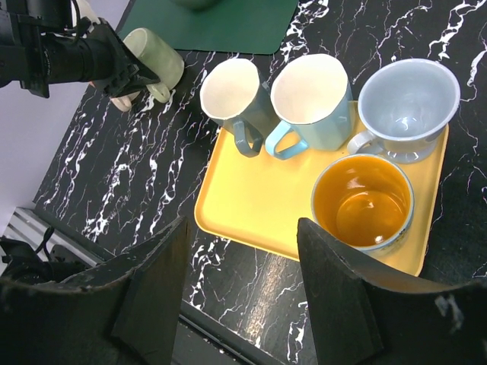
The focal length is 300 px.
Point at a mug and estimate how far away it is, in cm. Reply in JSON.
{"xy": [409, 99], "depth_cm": 32.0}
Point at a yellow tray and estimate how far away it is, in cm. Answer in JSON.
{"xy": [253, 201], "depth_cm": 42.7}
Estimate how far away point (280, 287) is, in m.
0.380
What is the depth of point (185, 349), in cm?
41.2
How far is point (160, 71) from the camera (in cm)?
52.2
